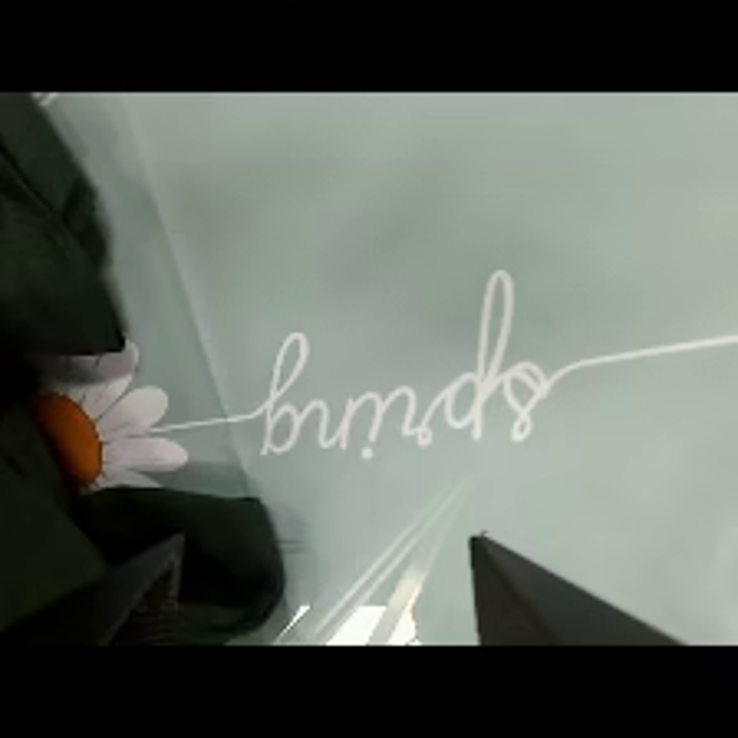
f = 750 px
**In this picture, how far from the camera is point (637, 222), in cm?**
18 cm.

**Need to know if point (136, 574) is further from the camera than point (228, 255). (yes/no)**
No.

**Between point (627, 561) and point (192, 196), which is nearer the lens?**
Point (627, 561).

**What's the depth of point (294, 186) in this frame, in cm?**
22 cm.

